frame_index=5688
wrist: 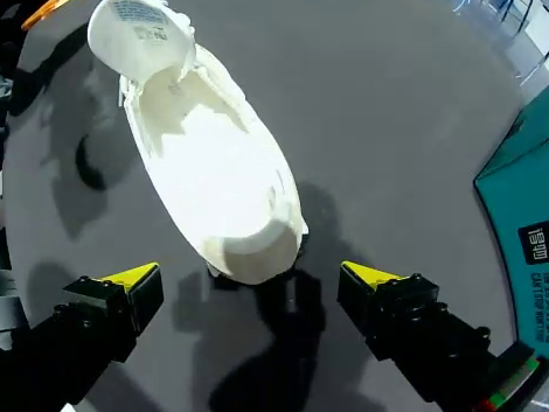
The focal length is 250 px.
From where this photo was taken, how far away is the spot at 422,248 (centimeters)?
22.5 cm
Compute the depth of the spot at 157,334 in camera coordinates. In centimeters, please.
20.1 cm
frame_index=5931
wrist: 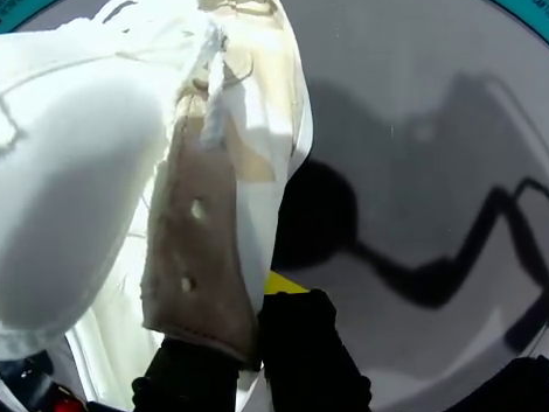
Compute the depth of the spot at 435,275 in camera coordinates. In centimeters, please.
16.0 cm
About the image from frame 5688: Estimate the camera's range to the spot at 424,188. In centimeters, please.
23.7 cm
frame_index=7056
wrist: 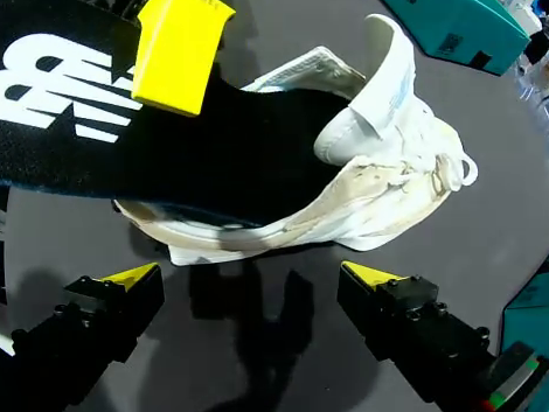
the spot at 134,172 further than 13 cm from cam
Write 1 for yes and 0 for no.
0
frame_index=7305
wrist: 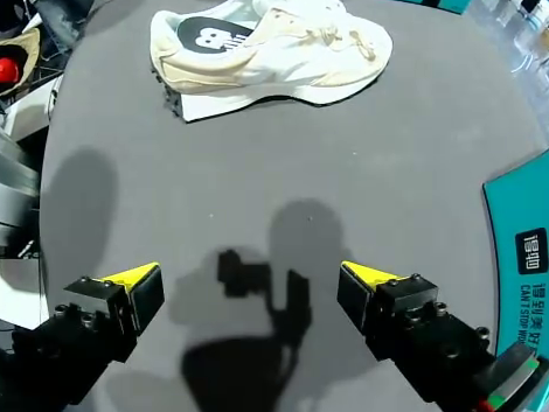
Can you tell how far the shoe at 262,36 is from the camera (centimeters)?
17.6 cm
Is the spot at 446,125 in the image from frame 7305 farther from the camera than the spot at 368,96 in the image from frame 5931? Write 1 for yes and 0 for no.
1
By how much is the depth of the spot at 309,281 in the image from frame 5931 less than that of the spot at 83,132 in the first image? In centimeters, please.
7.4 cm
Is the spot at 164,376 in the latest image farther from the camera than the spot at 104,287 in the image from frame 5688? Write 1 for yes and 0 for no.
1
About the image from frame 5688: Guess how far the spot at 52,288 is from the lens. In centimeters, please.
19.9 cm
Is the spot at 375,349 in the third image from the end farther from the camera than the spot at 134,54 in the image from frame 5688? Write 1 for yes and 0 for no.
1
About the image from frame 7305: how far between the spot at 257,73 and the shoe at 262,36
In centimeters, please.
4.0 cm
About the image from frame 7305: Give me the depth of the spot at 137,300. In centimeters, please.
7.8 cm
